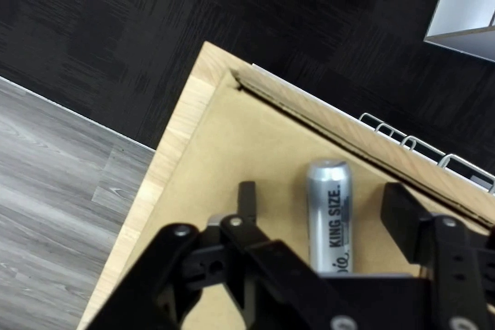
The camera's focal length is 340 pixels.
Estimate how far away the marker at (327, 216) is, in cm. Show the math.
Actual span: about 1.9 cm
Endpoints: (308, 216), (351, 216)
Span in pixels = 351 - 308 = 43 px
Distance from the camera = focal length * actual span / span in pixels = 340 * 1.9 / 43 = 15.0 cm
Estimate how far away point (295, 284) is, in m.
0.08
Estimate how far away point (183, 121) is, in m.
0.24
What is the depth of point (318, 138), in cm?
16.2
